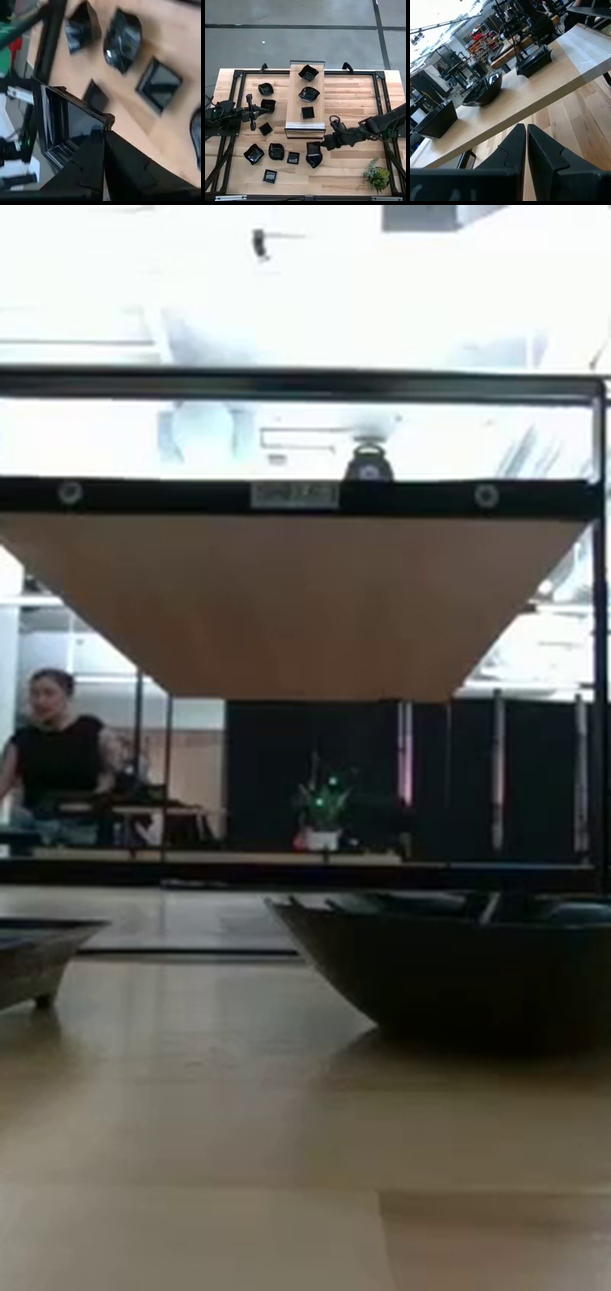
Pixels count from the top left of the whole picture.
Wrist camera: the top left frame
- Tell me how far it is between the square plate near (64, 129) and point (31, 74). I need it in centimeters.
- 62.5 centimeters.
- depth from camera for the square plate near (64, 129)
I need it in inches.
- 5.4 inches.
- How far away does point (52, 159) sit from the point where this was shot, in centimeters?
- 14.3 centimeters.
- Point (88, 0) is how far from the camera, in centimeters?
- 48.3 centimeters.
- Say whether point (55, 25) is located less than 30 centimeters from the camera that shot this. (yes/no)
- No.
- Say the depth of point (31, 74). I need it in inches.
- 28.4 inches.
